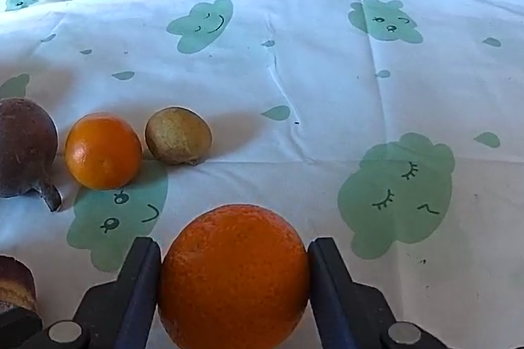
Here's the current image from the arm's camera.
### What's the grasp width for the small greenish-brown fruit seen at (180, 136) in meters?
0.029 meters.

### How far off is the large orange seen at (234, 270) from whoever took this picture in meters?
0.104 meters.

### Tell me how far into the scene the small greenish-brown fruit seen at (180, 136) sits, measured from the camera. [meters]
0.186 meters.

